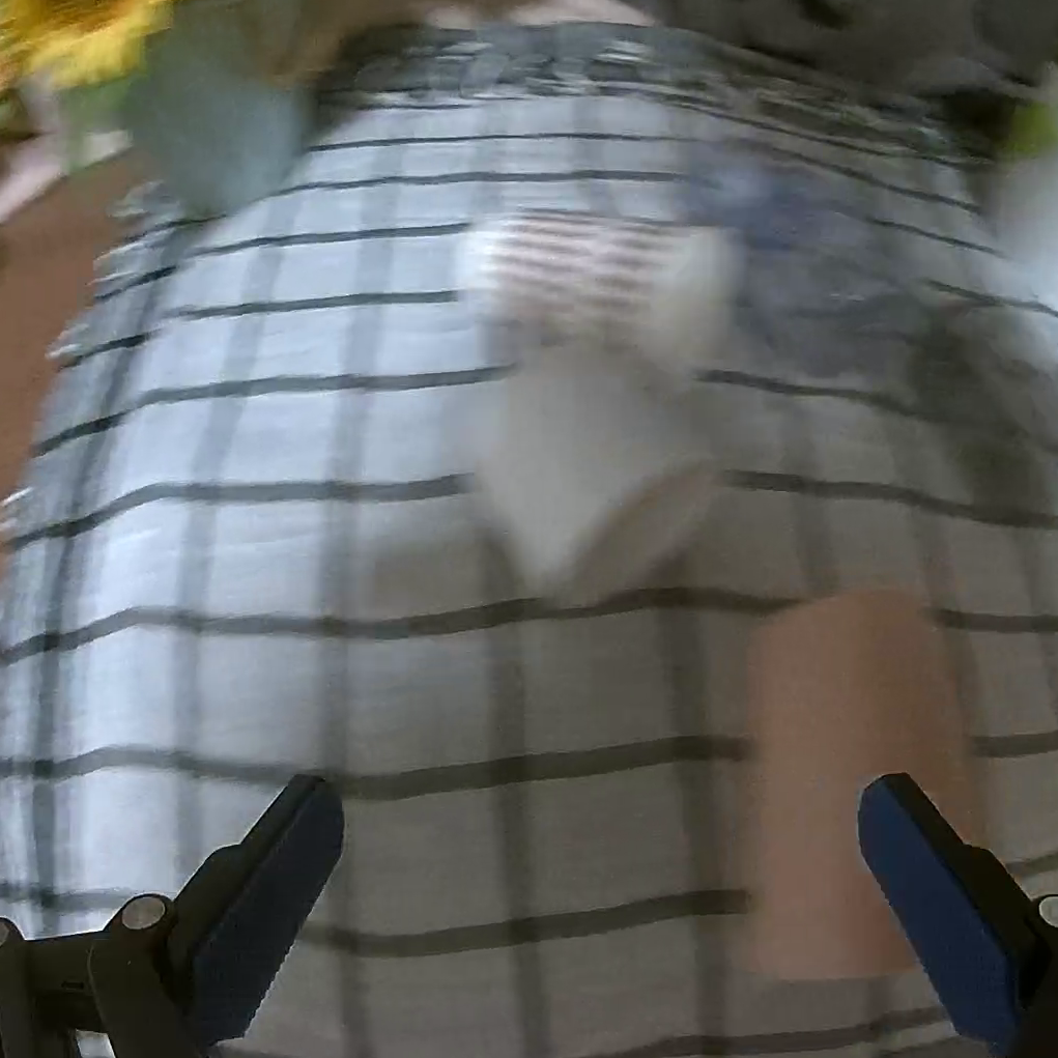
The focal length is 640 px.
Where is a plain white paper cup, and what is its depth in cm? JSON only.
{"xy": [593, 467], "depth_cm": 17.0}
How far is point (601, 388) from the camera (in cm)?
18.3
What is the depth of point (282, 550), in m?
0.218
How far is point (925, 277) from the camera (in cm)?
31.0
